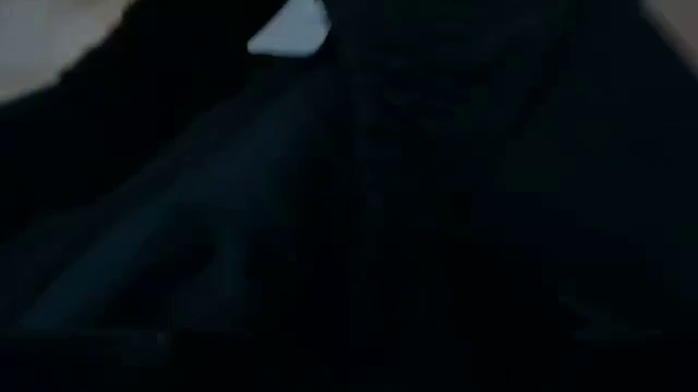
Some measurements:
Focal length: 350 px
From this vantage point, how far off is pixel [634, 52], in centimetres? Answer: Roughly 12.9 cm
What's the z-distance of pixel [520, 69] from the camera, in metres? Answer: Roughly 0.142 m
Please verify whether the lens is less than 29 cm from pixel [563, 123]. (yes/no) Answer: Yes
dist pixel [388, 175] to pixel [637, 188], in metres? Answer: Roughly 0.081 m
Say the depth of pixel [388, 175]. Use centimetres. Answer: Roughly 13.2 cm
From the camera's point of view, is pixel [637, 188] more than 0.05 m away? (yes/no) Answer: Yes
